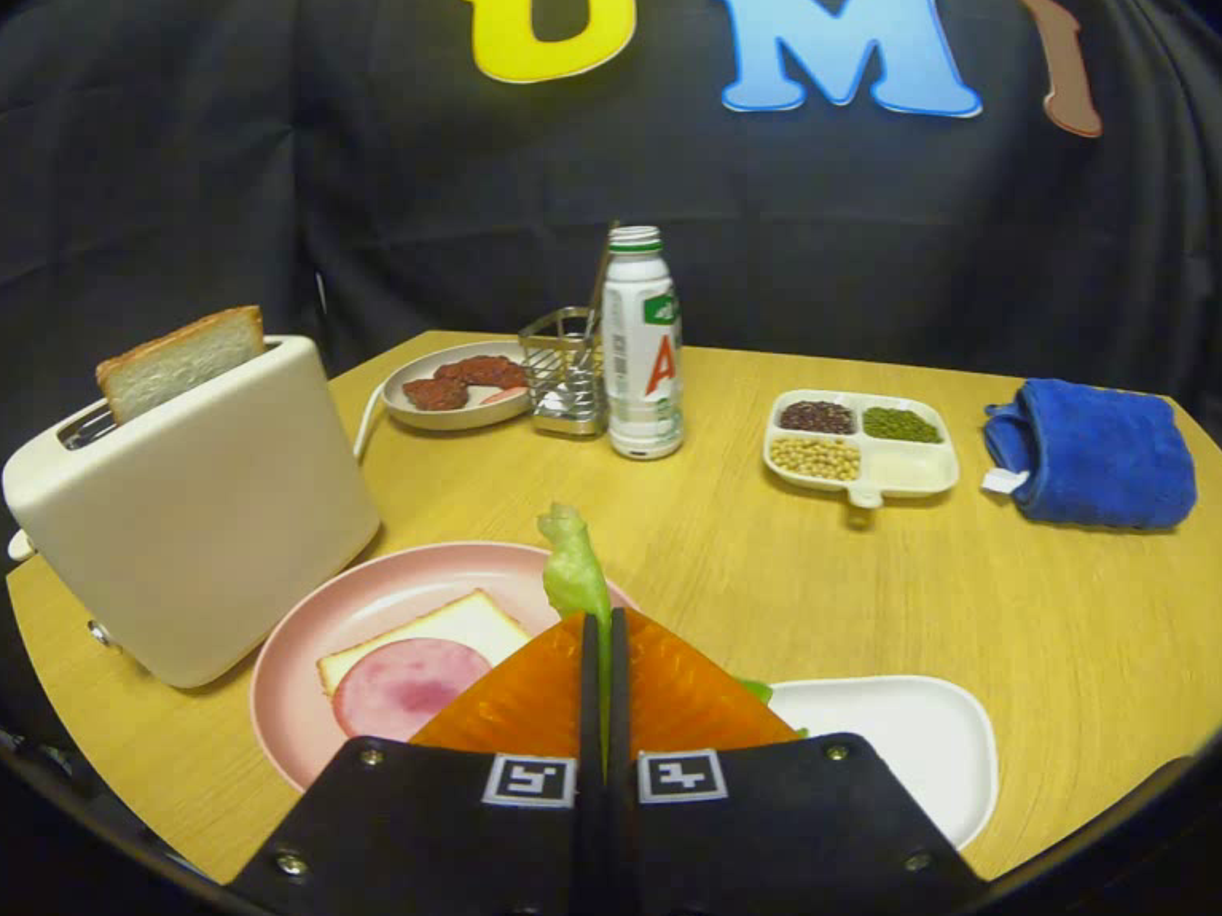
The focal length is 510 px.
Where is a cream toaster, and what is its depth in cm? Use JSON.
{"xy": [196, 510], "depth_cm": 19.2}
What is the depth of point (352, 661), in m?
0.206
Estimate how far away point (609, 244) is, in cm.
36.2
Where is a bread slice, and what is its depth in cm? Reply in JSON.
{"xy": [180, 359], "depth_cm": 20.1}
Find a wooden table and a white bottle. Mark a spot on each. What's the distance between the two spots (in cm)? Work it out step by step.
Wooden table: pixel (1009, 582), depth: about 23.1 cm
White bottle: pixel (642, 351), depth: about 38.1 cm
Offset in the image plane: about 29.1 cm
Depth offset = 38.1 - 23.1 = 15.0 cm
Total distance = sqrt(offset in the image plane^2 + depth offset^2) = sqrt(29.1^2 + 15.0^2) = 32.7 cm
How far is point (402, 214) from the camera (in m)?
0.773
